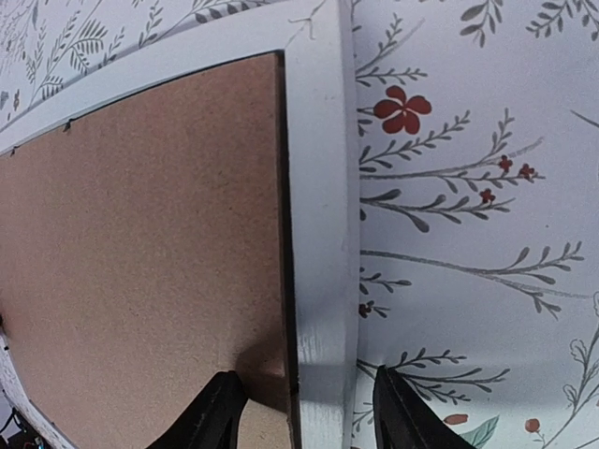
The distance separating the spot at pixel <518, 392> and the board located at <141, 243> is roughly 14.4 centimetres.
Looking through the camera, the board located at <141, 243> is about 11.0 centimetres away.
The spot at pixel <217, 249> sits 9.6 centimetres from the camera.
